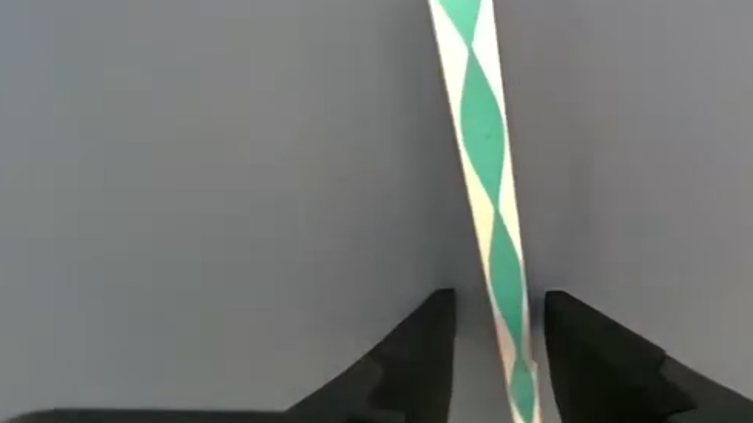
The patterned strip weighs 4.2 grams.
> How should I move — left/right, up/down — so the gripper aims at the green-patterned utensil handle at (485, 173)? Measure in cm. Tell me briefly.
Translate 0.4 cm to the left and 3.5 cm up.
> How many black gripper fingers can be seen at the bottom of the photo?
Two fingers.
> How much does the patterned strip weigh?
The patterned strip weighs 4.2 grams.
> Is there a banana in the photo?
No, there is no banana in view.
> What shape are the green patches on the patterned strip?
They are pointed ovals, a bit like stretched diamonds.
